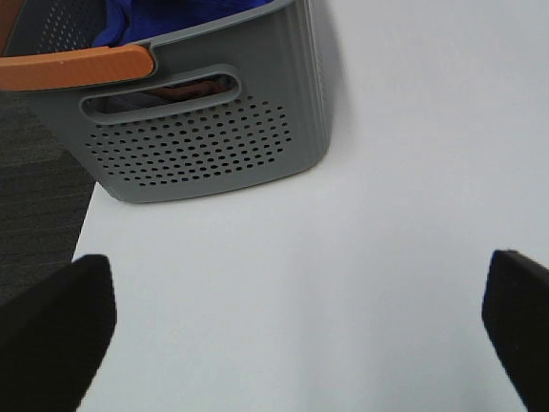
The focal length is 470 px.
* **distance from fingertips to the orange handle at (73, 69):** 10 inches
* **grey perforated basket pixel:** (201, 145)
